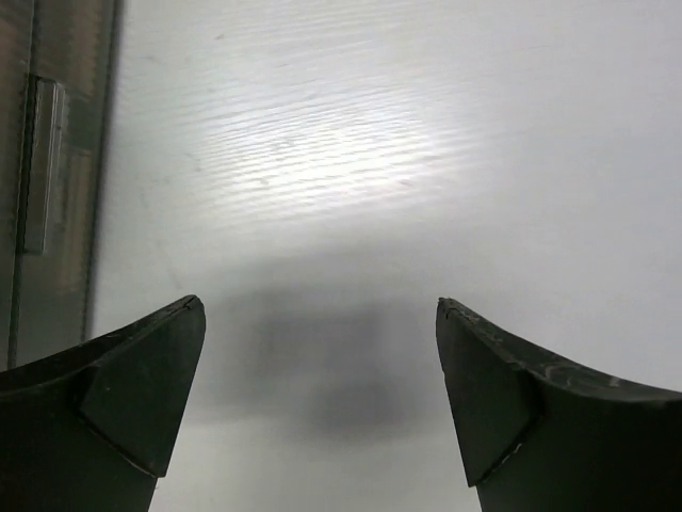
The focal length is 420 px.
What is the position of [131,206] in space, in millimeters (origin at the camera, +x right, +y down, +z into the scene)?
(-106, -28, 218)

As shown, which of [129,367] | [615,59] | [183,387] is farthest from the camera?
[615,59]

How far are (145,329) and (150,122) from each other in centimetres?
14.5

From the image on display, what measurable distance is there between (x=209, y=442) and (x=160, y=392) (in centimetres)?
13.8

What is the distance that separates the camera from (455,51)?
0.682 feet

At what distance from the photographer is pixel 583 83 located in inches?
8.22

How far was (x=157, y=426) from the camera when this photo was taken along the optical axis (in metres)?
0.112

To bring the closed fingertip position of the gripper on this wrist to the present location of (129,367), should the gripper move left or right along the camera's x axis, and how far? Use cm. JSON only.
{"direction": "left", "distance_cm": 4.2}

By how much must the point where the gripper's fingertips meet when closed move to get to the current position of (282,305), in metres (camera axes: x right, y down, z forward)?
(-0.021, 0.007, 0.074)

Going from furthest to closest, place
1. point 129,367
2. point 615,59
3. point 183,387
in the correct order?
1. point 615,59
2. point 183,387
3. point 129,367

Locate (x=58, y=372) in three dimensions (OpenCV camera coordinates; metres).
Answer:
(-0.053, 0.022, 0.080)

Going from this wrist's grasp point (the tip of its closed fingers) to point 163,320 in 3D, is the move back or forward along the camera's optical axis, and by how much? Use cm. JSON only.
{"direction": "back", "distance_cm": 3.3}

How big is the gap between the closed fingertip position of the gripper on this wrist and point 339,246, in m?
0.074

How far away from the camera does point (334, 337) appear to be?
22.5 centimetres

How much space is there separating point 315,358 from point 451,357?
111 millimetres

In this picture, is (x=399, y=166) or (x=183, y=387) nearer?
(x=183, y=387)

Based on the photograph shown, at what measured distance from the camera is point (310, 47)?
20.8cm

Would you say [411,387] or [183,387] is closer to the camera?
[183,387]

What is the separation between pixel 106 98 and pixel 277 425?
194mm

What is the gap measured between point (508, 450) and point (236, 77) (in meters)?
0.200

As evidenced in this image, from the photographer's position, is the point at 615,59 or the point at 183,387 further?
the point at 615,59

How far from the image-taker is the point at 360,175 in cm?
21.5

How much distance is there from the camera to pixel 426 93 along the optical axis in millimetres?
210

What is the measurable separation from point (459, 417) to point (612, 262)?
155mm

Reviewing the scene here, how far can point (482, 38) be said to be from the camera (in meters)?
0.207

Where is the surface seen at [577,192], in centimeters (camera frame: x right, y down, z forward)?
(12.6, -3.5, 21.5)

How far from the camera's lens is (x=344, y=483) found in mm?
234
